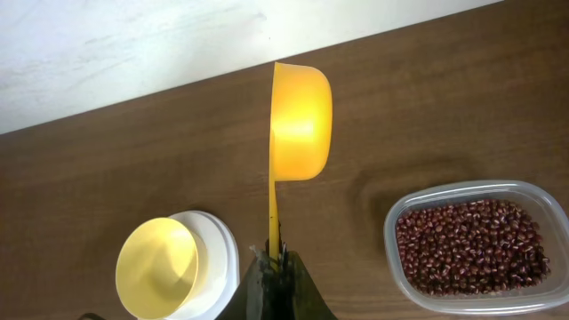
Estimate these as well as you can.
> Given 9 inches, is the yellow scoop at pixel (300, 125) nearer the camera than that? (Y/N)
Y
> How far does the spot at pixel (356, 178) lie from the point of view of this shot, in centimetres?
40.7 centimetres, roughly.
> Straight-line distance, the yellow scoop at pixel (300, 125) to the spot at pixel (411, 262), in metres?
Looks like 0.274 metres.
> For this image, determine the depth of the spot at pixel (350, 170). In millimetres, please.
Depth: 413 millimetres.
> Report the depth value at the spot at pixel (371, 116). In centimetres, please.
43.3 centimetres from the camera.
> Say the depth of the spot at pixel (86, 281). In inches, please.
About 18.7 inches from the camera.
